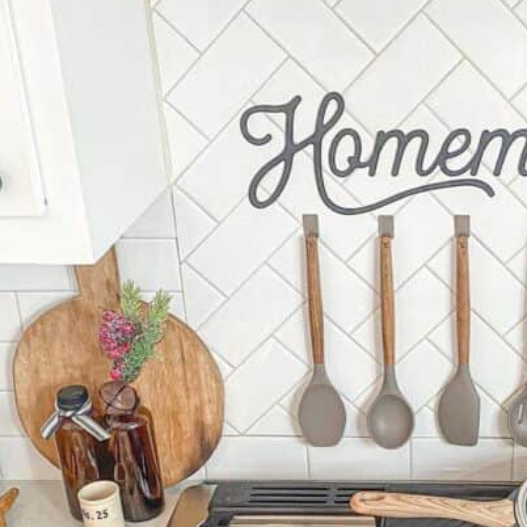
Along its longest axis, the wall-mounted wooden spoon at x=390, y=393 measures 30 centimetres.
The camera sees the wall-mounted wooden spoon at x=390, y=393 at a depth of 222 centimetres.
